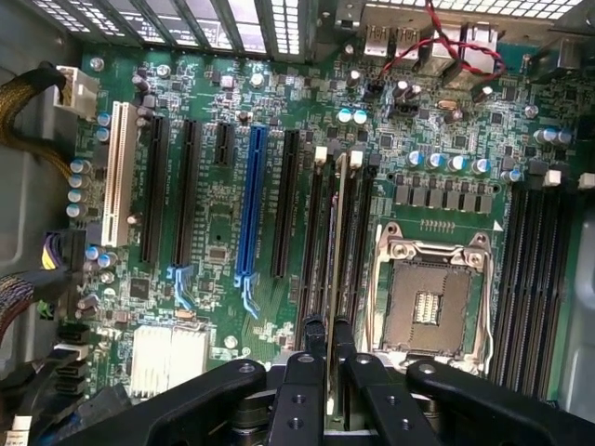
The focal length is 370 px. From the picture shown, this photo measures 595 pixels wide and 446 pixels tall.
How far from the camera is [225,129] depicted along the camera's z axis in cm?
21.8

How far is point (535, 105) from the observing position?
0.735ft

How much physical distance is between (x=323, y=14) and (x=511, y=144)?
0.453 ft

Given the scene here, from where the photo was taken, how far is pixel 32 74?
16.6 centimetres

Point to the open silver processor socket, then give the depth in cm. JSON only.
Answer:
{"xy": [429, 297], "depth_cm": 22.8}

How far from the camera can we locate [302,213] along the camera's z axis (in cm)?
22.8

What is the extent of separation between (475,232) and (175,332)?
0.644ft

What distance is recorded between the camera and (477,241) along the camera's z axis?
0.227 metres

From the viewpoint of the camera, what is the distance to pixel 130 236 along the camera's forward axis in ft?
0.752

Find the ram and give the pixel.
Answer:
[337, 232]

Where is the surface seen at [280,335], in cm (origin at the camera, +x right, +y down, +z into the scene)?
(-1.0, 6.9, 23.2)

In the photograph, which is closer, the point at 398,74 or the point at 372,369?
the point at 372,369

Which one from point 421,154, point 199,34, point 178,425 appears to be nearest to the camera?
point 178,425

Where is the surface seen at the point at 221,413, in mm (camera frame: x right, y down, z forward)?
(-19, 47, 92)

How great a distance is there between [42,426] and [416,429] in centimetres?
22.0

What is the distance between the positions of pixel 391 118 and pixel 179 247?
15.2 centimetres

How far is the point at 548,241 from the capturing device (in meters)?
0.224

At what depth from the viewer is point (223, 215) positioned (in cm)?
22.9

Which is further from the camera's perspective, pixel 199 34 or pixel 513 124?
pixel 513 124
